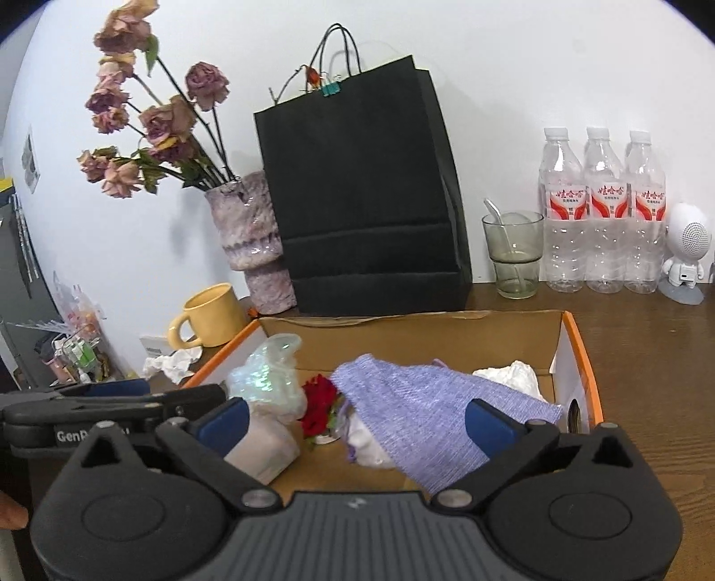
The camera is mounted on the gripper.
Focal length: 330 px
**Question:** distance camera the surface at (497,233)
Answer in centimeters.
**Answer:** Approximately 38.8 centimeters.

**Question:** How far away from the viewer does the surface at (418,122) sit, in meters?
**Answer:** Somewhere near 0.312 meters.

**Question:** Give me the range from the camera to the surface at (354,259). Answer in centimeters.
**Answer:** I'd say 44.5 centimeters.

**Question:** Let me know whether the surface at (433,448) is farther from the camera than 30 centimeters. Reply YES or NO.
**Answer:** NO

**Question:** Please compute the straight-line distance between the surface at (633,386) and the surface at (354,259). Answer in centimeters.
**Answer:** Around 37.1 centimeters.

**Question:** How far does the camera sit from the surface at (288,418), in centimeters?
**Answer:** 25.2 centimeters from the camera.

